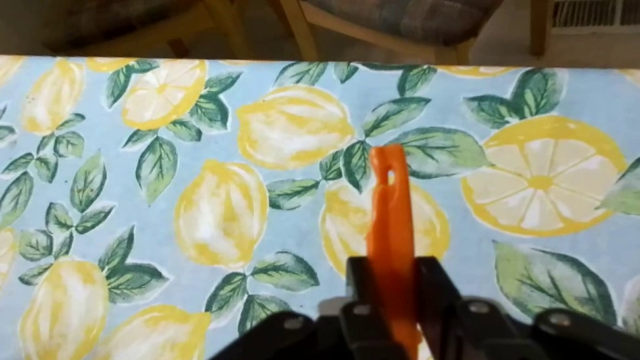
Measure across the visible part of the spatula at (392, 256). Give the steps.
True span ≈ 1.6 cm
Opposite edges: (367, 259), (414, 255)
Apparent span = √((414 − 367)² + (259 − 255)²) = 47 px
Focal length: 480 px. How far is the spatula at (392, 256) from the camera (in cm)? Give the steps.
Depth = focal length × true span / apparent span = 480 × 1.6 / 47 = 16.3 cm
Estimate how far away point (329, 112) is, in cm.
32.3
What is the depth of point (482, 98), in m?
0.290
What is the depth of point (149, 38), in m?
1.103
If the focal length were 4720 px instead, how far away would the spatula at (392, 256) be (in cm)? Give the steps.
Depth = focal length × true span / apparent span = 4720 × 1.6 / 47 = 160.7 cm
